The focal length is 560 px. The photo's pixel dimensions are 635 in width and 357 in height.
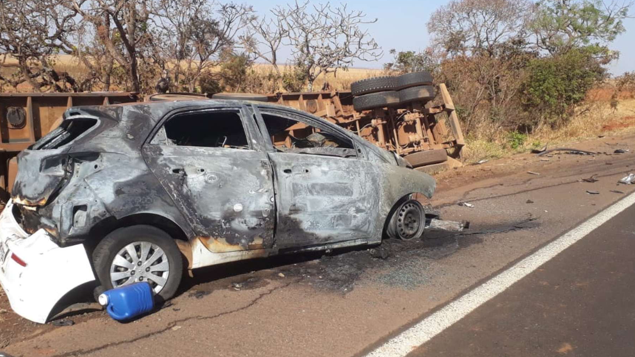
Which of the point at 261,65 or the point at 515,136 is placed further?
the point at 261,65

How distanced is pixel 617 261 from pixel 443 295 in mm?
2180

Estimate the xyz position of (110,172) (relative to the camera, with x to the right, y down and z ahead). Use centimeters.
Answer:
(-165, -5, 440)

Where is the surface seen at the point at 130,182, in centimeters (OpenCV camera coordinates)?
(-151, 3, 447)

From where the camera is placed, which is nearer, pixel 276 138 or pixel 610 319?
pixel 610 319

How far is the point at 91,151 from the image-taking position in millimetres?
4383

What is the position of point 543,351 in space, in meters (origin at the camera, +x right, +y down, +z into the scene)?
(1.56, 1.19, 3.90)

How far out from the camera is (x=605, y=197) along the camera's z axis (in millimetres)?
9014

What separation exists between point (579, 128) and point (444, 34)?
21.6 meters

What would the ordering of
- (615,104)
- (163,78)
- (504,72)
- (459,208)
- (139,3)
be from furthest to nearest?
(615,104)
(504,72)
(139,3)
(163,78)
(459,208)

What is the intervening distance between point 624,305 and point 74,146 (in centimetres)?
468

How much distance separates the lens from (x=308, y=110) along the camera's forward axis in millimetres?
11535

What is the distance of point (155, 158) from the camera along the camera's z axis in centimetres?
464

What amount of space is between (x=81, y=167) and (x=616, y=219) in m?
6.72

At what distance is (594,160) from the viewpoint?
12.8 meters

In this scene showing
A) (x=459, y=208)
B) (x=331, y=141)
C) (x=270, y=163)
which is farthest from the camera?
(x=459, y=208)

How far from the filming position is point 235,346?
157 inches

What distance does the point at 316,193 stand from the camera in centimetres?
548

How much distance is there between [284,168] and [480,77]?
13115 mm

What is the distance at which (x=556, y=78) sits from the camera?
1728 cm

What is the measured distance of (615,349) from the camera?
3.90 metres

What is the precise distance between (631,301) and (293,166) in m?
3.15

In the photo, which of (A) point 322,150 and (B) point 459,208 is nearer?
(A) point 322,150
